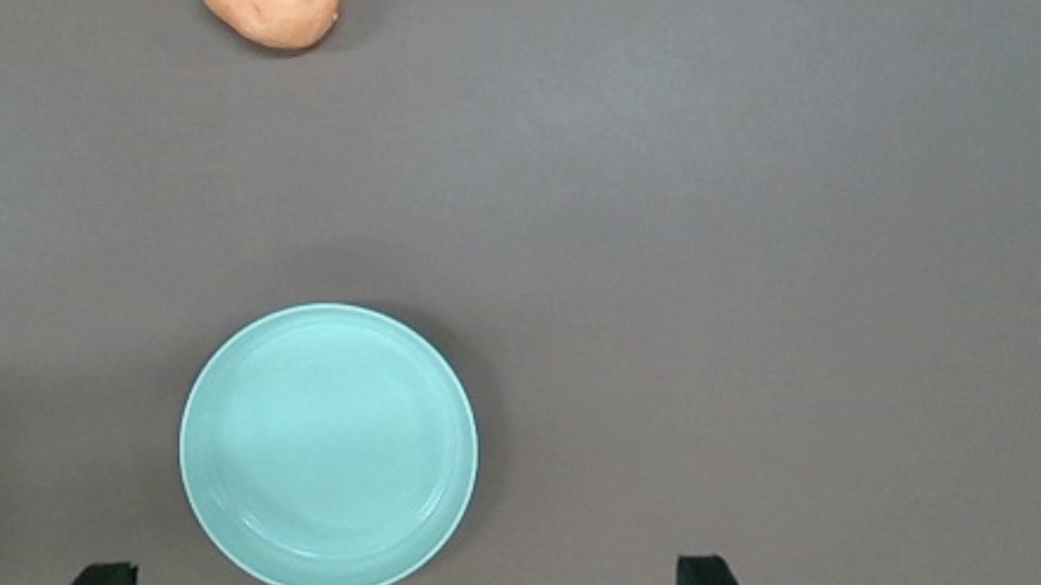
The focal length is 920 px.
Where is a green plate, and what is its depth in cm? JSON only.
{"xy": [330, 448], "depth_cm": 62.6}
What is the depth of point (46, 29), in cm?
61.9
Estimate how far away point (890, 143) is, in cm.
62.5
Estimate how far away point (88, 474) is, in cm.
63.3
